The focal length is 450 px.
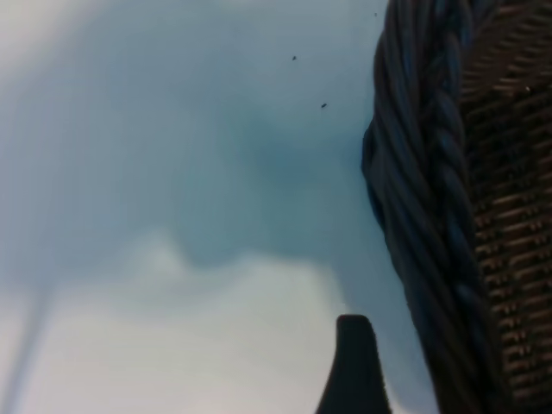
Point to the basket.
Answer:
[432, 224]

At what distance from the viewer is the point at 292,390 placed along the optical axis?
0.166m
